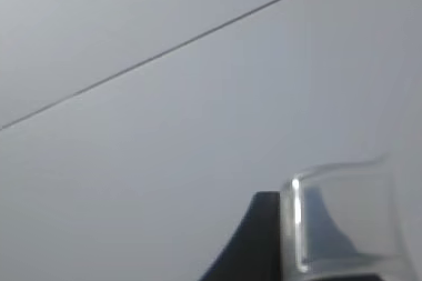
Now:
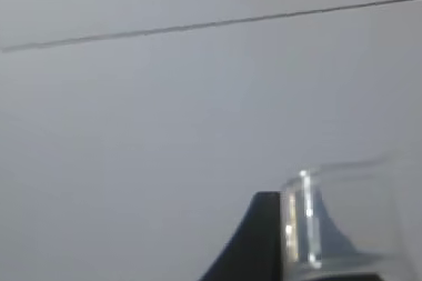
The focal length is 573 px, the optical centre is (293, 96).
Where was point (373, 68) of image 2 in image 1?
out of view
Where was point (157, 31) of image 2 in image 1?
[198, 34]
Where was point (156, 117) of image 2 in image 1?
[222, 119]
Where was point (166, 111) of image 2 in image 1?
[230, 111]
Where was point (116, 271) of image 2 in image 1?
hidden
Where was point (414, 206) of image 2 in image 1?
out of view
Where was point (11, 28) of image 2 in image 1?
[63, 73]
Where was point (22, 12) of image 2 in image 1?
[69, 55]
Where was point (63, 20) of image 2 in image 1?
[108, 51]
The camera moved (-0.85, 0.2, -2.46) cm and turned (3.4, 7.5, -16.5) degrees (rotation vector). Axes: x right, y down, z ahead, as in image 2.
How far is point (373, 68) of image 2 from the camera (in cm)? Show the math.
Same point in image 1: out of view, so can't triangulate
Depth by eye ≈ 48.9 cm
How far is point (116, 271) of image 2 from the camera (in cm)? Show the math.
Same point in image 1: hidden, so can't triangulate
Depth by eye ≈ 42.4 cm
